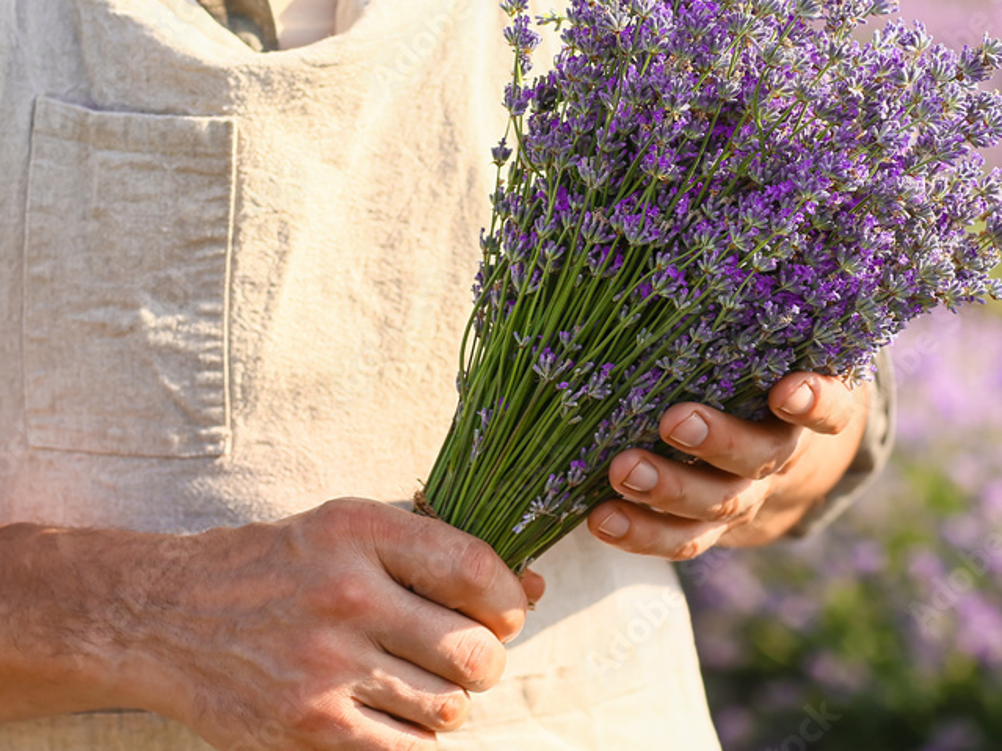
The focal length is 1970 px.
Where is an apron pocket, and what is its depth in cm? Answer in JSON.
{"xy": [126, 282], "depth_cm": 84.0}
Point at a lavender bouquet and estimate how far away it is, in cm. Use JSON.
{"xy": [707, 206], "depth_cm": 71.4}
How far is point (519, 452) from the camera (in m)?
0.766
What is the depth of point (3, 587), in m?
0.805
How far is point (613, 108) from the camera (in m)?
0.720
